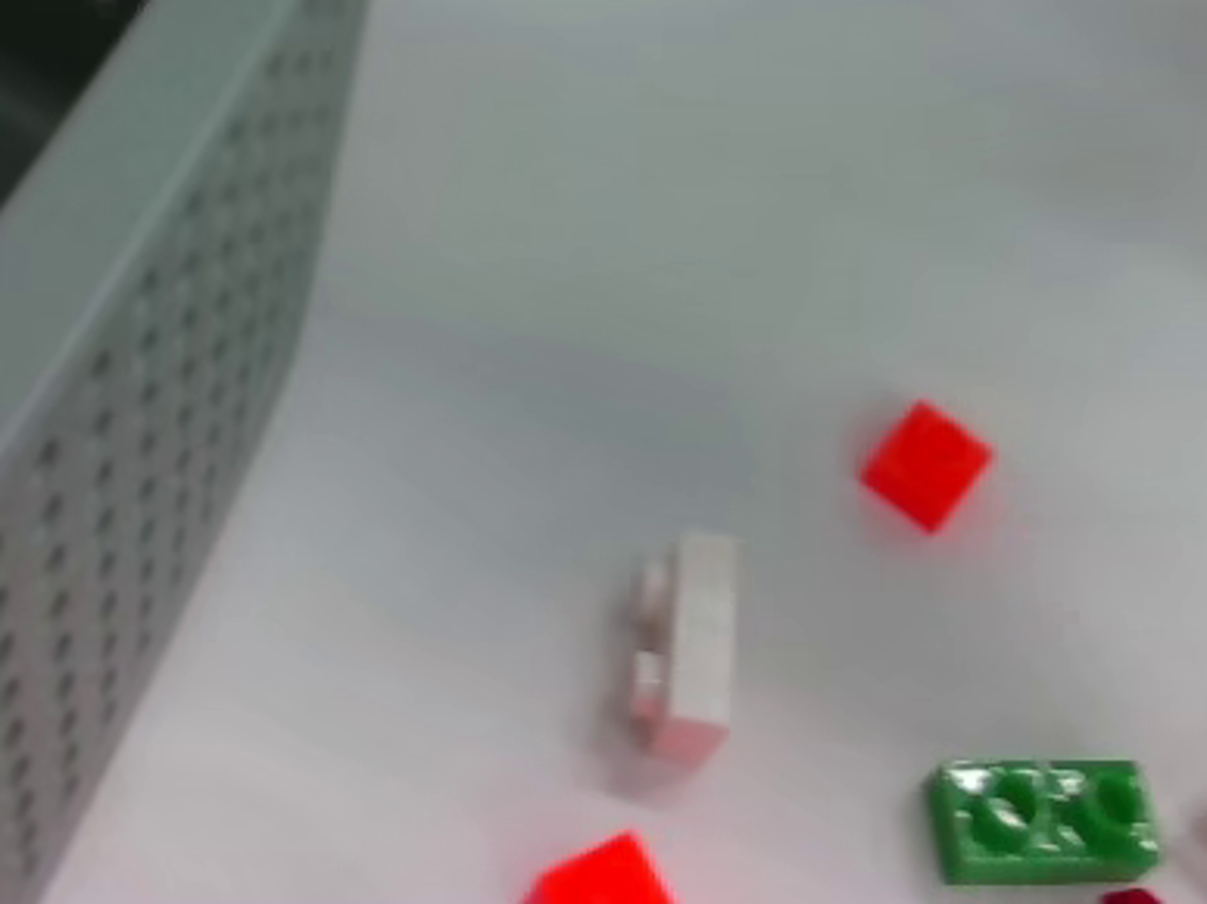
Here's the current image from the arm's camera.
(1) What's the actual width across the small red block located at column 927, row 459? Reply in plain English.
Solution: Best guess: 1.5 centimetres.
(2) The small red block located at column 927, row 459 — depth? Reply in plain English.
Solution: Looks like 32.1 centimetres.
